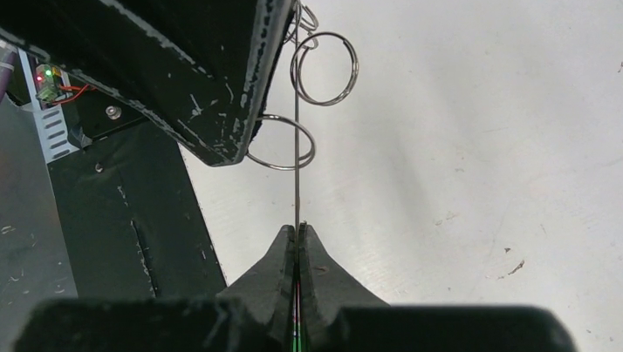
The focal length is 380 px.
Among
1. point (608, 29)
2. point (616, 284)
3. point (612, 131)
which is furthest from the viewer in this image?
point (608, 29)

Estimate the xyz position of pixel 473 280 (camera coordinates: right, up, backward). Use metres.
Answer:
(0.135, -0.088, -0.315)

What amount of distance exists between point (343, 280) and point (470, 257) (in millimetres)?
266

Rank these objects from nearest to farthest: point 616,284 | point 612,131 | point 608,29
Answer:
point 616,284, point 612,131, point 608,29

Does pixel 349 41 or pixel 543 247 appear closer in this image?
pixel 543 247

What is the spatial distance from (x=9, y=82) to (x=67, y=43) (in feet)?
1.35

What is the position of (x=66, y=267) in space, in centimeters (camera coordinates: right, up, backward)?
(-22.1, -8.2, -32.9)

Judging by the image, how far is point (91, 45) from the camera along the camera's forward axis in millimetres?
74

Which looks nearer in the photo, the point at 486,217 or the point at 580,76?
the point at 486,217

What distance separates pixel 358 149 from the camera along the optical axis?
0.35 metres

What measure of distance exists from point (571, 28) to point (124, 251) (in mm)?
467

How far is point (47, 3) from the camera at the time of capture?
0.07 m

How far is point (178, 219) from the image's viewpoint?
33.6 cm

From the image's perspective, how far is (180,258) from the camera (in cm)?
32.8

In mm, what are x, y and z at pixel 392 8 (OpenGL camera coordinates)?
(80, 167, -381)

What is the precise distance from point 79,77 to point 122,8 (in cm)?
2.1

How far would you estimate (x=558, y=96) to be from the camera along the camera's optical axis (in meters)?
0.35

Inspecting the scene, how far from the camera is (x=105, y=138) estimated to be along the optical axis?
357mm

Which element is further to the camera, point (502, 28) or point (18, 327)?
point (502, 28)

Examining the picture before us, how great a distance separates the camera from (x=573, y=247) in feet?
1.04

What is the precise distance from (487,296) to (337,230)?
0.14 meters

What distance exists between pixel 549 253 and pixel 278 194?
23.5 cm

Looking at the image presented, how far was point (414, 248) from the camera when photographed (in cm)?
32.3
